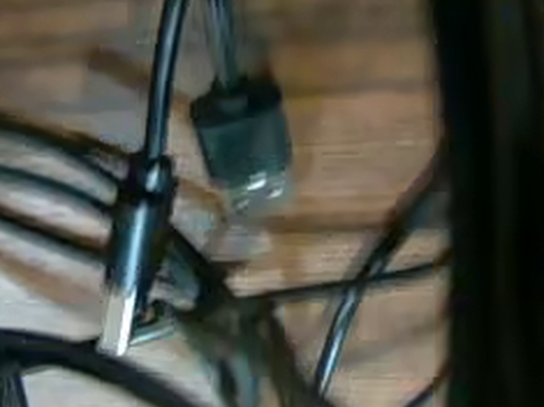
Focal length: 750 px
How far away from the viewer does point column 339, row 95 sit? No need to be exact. It's roughly 13 cm from the lens.
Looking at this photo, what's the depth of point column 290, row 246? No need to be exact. Its depth is about 15 cm.
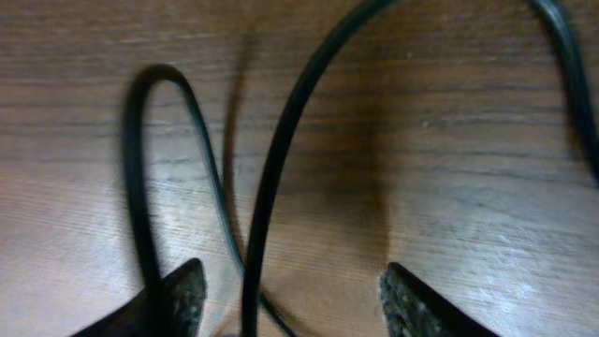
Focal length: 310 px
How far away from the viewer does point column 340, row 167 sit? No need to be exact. It's roughly 9 cm from the lens.
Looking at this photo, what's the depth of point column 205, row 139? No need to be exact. Its depth is about 10 cm.
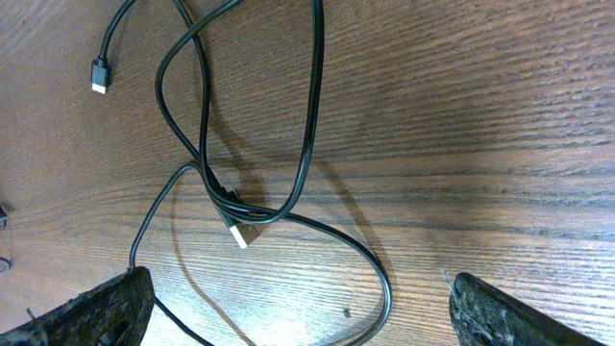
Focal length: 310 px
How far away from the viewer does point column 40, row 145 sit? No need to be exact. It's roughly 29 cm from the lens.
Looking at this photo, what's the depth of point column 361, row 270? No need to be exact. Its depth is about 14 cm.
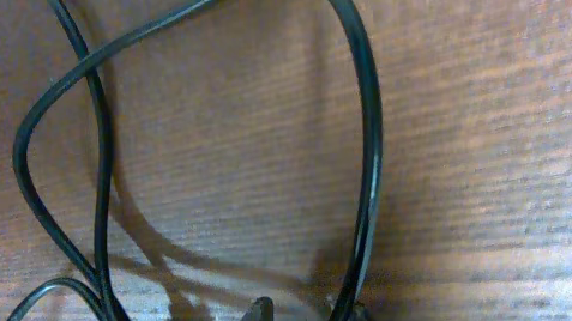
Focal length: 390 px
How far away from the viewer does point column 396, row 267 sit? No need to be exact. It's roughly 9 cm from the lens.
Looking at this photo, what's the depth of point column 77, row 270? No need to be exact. Its depth is about 14 cm.
